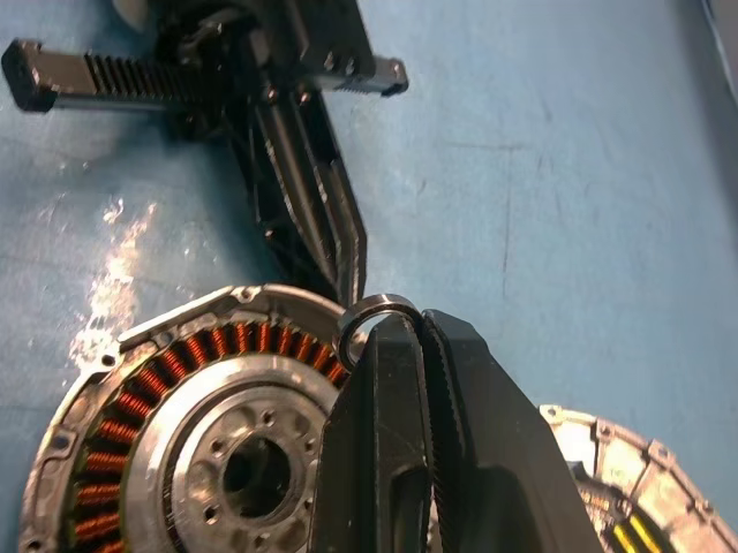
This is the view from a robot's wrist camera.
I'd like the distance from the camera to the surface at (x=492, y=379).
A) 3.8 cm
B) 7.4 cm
B
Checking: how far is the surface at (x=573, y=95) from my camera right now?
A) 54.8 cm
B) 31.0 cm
B
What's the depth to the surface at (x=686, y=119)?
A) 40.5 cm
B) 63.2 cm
A
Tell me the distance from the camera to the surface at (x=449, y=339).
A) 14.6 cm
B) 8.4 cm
B
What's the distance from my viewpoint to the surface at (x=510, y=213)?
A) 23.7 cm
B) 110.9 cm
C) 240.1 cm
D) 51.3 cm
A
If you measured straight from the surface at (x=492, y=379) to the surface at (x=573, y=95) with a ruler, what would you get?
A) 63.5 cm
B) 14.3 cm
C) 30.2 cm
C
